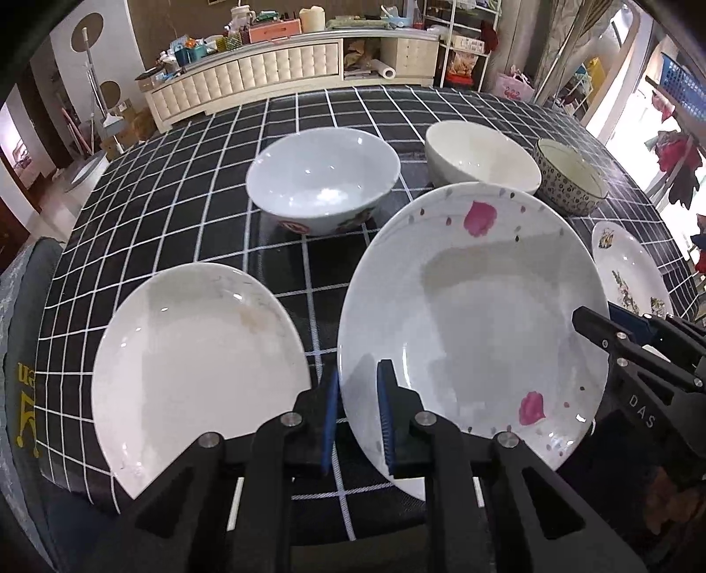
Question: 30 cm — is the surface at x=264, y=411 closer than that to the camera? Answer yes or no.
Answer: Yes

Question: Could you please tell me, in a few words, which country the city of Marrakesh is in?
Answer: Morocco

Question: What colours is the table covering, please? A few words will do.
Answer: Black with white lines

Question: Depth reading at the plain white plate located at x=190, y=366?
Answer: Approx. 16.1 cm

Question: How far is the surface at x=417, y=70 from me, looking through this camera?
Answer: Approx. 121.0 cm

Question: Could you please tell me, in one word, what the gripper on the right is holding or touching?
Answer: Plate

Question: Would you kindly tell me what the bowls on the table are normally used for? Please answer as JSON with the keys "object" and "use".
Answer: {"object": "bowl", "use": "holding or serving food"}

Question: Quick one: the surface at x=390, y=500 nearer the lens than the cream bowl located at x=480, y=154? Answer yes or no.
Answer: Yes

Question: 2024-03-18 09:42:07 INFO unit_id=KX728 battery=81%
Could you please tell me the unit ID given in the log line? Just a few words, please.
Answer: KX728

